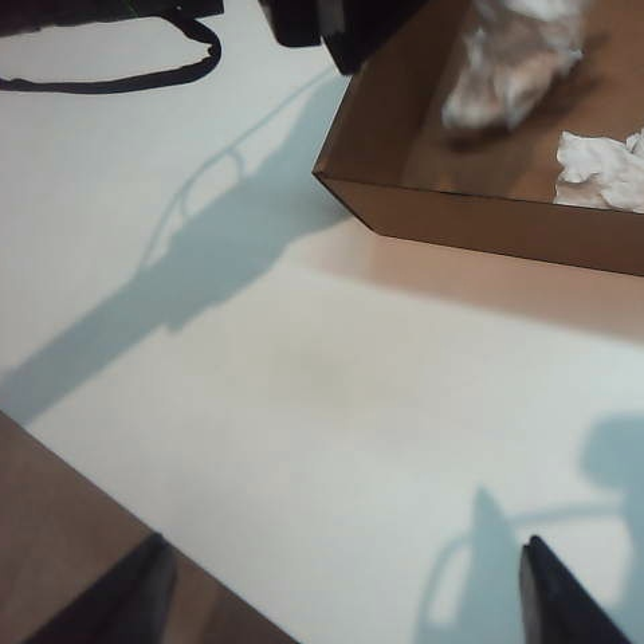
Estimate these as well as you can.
How close are the fingertips to the box near <531, 227>, distance-wise, in centimetres? Just the number.
19.3

Measure the sideways offset of the blurred ball near <511, 55> from the jaws. Report lengths in centimetres.
right by 5.7

remaining gripper advance to the blurred ball near <511, 55>, in centimetres? Just the number.
26.9

